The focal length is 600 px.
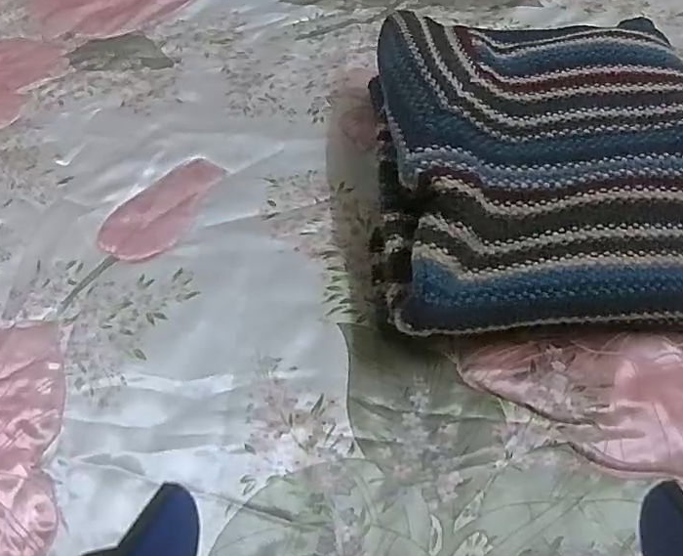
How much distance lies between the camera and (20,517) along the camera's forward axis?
0.282 metres

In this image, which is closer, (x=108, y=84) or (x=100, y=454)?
(x=100, y=454)

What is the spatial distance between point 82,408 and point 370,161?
0.812 feet

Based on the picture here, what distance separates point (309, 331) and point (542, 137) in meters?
0.183

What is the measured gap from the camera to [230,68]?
1.613 feet

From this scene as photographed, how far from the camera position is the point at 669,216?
31.0cm

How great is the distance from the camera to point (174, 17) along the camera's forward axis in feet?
1.825

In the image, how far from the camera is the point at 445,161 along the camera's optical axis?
0.312 m

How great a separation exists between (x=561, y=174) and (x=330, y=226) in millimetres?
146

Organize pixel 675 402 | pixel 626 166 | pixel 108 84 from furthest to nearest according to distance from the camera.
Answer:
pixel 108 84, pixel 626 166, pixel 675 402

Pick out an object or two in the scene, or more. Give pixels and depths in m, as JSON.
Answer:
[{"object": "shiny satin bedspread", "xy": [123, 277], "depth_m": 0.364}, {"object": "striped knit garment", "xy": [572, 179], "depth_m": 0.329}]

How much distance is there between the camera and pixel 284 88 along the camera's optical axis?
47.1 cm

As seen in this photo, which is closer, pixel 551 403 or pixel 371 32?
pixel 551 403

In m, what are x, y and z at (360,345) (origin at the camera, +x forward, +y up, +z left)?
(0.326, -0.037, -0.010)

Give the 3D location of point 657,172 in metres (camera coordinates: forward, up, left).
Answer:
(0.323, 0.067, -0.187)

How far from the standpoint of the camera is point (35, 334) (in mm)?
342

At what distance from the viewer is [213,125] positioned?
17.59 inches

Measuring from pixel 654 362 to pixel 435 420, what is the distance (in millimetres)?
127
